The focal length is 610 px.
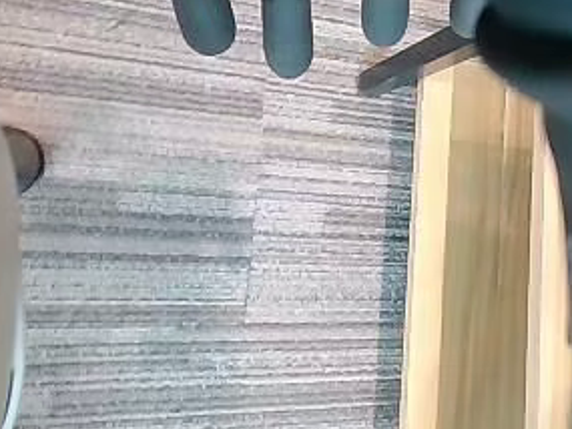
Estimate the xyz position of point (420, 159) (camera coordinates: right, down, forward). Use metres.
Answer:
(0.123, -0.050, 0.538)

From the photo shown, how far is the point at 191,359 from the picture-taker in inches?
22.82

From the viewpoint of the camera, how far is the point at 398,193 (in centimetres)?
63.1

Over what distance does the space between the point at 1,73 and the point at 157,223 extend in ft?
0.602

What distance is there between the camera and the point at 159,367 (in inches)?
22.51

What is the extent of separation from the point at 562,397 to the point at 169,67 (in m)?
0.415

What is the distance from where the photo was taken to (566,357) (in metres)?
0.350

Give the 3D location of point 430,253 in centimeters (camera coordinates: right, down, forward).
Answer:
(12.9, 3.4, 53.5)

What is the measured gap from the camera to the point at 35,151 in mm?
518

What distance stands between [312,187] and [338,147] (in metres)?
0.050

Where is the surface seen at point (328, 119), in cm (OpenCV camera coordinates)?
(4.4, -9.7, 60.5)

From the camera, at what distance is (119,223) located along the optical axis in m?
0.553

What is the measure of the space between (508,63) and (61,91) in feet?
1.744

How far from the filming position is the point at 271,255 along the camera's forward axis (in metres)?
0.595

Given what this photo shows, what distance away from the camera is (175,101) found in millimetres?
560

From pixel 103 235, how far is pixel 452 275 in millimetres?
308

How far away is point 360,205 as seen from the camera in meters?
0.619

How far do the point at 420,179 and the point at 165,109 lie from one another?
0.242 m
